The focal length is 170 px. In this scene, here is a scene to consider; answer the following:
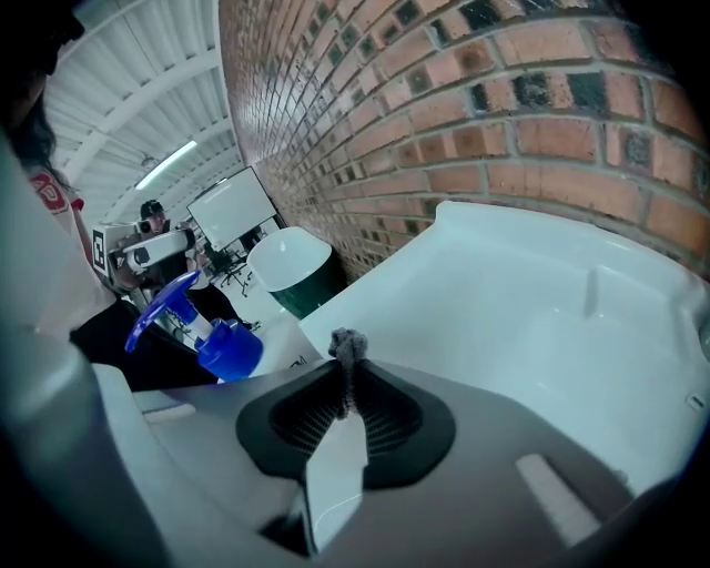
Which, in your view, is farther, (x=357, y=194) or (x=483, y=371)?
(x=357, y=194)

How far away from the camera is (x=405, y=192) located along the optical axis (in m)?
0.371

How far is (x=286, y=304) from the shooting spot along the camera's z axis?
1.141 meters

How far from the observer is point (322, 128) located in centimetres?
43.3

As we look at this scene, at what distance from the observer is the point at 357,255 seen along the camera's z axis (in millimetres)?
898

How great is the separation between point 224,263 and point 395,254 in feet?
13.789

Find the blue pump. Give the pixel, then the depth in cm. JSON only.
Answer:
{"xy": [205, 334], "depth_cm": 6.2}

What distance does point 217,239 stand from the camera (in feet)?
7.500

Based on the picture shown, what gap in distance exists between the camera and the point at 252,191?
7.118 ft

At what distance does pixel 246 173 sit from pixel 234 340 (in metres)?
2.964

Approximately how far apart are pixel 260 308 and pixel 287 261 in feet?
3.505

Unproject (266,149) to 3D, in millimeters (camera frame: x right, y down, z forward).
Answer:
(-675, -1034, 1042)

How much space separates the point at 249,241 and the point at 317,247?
7.580 feet

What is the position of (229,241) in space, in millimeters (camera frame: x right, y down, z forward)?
(-2034, -635, 2373)

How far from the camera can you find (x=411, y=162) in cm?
30.1

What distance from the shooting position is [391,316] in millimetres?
207

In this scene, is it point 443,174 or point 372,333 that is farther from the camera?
point 443,174

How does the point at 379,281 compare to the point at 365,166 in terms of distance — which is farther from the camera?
the point at 365,166
